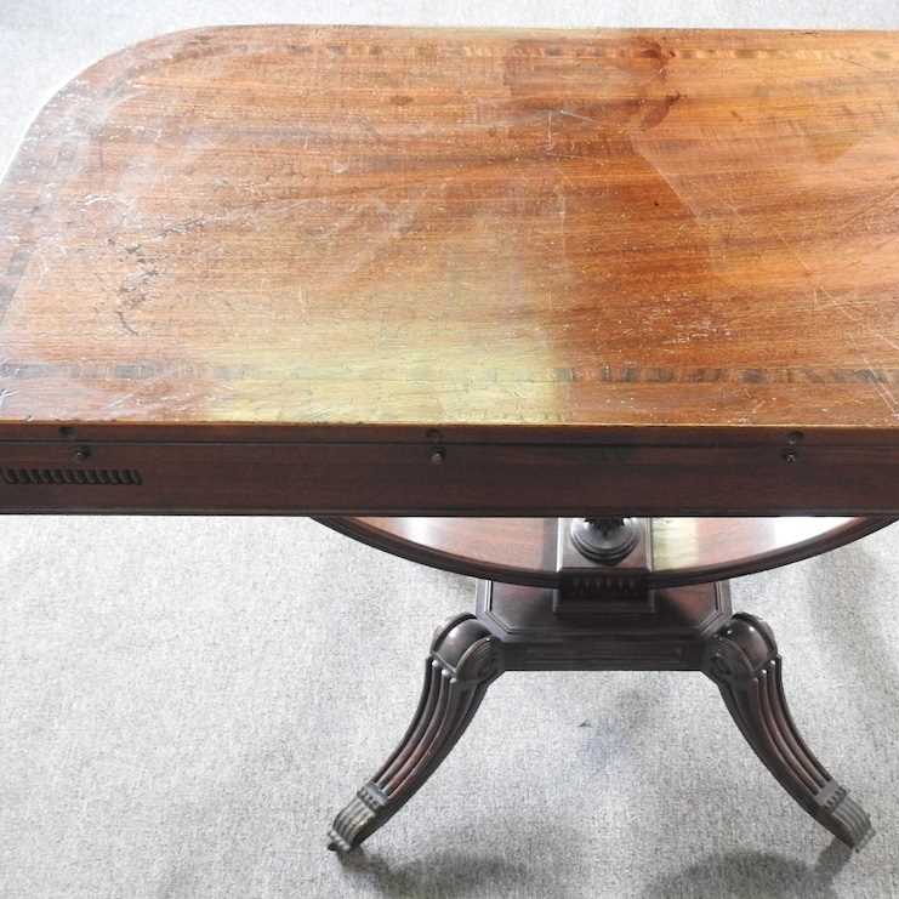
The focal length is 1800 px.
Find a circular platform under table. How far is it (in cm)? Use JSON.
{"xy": [671, 545], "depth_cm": 182.9}
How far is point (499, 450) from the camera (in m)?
1.458
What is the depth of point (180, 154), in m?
1.637
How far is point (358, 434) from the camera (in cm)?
143.8
